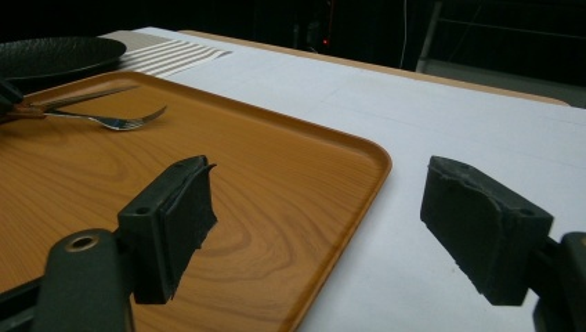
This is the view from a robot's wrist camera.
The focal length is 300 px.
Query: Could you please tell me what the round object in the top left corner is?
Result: It is a dark plate or shallow dish.
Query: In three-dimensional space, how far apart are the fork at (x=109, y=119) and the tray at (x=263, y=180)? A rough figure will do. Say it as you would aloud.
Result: seventeen centimetres
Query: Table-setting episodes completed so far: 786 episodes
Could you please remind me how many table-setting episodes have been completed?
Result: 786 episodes
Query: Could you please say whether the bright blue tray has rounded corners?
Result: Its visible corner is rounded, but the tray is brown.
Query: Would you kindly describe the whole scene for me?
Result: A brown wood-patterned tray with a fork on it sits on a white tabletop, with a dark dish and a striped cloth towards the back left. Two black gripper fingers reach in from the bottom of the view. The background behind the table is mostly dark.
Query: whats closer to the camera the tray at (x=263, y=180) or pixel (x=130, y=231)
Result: pixel (x=130, y=231)
